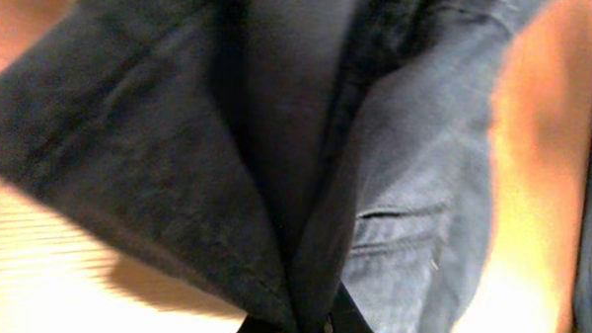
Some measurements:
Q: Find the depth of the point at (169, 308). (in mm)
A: 187 millimeters.
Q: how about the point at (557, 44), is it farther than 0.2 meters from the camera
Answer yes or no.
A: Yes.
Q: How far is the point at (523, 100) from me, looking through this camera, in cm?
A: 32.6 centimeters.
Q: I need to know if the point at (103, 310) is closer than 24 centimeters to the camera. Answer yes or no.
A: Yes.
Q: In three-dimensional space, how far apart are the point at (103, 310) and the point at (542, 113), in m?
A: 0.436 meters.
